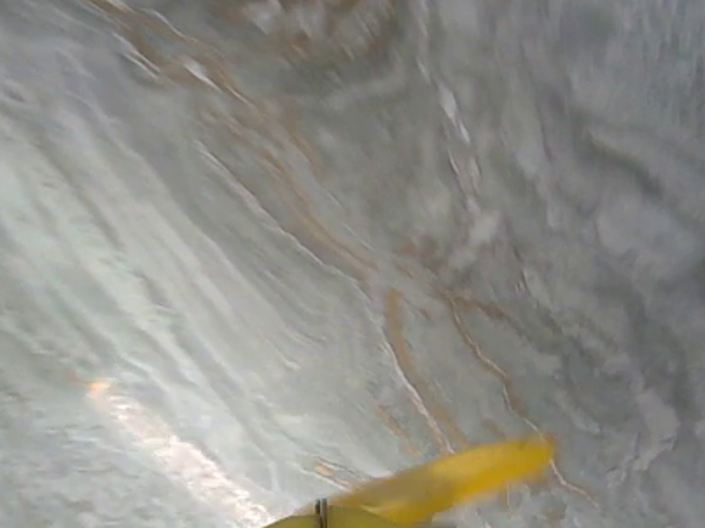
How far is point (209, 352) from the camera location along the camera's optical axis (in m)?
0.181

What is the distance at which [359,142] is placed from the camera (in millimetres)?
174

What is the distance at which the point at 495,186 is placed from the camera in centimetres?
16.9

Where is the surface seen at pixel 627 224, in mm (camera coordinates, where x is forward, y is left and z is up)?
(164, -64, 9)

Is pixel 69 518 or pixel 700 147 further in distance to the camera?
pixel 69 518

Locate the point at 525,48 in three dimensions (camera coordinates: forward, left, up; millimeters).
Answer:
(167, -41, 52)

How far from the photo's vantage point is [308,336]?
0.579ft

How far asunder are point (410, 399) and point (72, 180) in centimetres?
10.9

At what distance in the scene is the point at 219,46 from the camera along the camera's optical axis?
17.9 centimetres

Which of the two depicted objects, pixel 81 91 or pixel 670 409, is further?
pixel 81 91

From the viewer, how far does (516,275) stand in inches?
6.62

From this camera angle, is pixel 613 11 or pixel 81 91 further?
pixel 81 91

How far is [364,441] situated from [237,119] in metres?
0.090

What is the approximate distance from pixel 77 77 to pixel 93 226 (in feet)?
0.135

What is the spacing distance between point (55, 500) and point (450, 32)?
0.546 feet

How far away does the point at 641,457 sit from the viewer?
0.539ft

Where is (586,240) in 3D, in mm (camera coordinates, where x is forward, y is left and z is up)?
(166, -56, 6)

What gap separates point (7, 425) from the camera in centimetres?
19.0

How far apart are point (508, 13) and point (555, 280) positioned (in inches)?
2.57

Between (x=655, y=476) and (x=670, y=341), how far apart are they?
32 millimetres

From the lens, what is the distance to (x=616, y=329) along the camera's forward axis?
0.165 m
